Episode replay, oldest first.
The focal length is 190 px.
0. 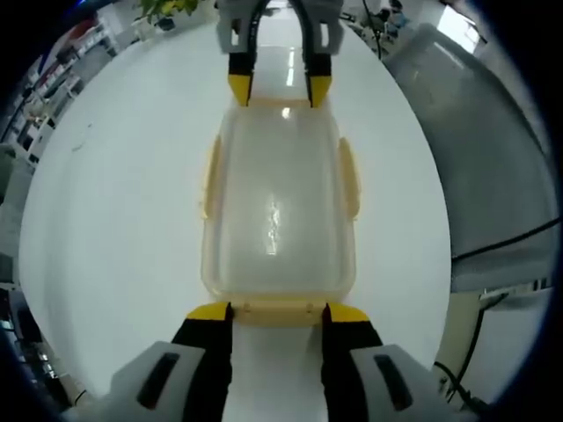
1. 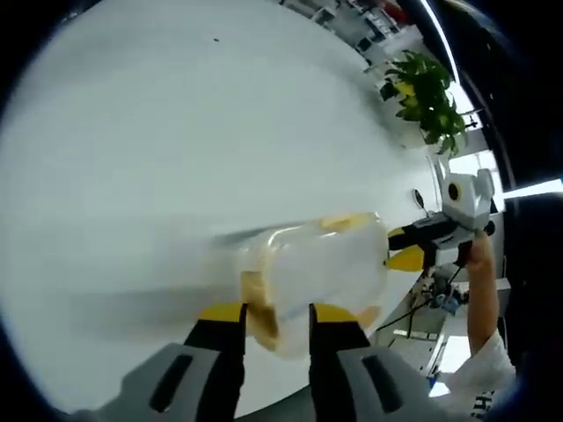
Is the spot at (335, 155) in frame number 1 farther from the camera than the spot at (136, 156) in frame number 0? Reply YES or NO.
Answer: YES.
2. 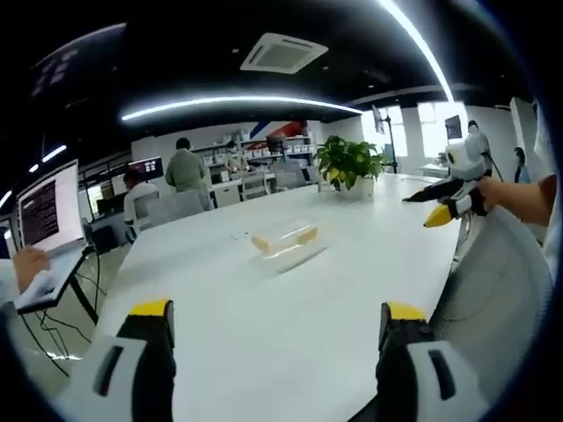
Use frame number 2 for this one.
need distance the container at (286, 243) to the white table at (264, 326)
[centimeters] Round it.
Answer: 18 centimetres.
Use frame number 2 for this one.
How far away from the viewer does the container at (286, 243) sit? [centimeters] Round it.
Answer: 39 centimetres.
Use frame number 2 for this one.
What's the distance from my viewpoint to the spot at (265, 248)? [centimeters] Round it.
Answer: 39 centimetres.
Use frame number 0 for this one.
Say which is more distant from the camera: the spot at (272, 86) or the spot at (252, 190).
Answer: The spot at (272, 86).
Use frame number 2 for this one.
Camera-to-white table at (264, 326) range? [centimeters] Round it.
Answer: 25 centimetres.
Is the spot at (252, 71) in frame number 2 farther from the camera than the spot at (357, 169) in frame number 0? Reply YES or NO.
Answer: YES.
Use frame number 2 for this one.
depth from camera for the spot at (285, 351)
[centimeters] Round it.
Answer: 20 centimetres.
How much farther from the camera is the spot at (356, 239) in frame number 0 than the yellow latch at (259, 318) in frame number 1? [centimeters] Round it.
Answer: 3 centimetres.
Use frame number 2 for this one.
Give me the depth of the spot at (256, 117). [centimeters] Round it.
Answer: 582 centimetres.
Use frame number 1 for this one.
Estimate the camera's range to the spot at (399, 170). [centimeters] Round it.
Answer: 49 centimetres.
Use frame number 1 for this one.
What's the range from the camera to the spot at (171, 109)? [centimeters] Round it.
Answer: 16 centimetres.
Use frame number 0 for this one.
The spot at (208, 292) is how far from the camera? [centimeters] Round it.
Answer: 12 centimetres.
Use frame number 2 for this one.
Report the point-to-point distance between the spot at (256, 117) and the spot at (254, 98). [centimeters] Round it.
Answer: 180 centimetres.
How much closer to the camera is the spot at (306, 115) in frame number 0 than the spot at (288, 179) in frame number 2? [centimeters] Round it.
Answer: 274 centimetres.
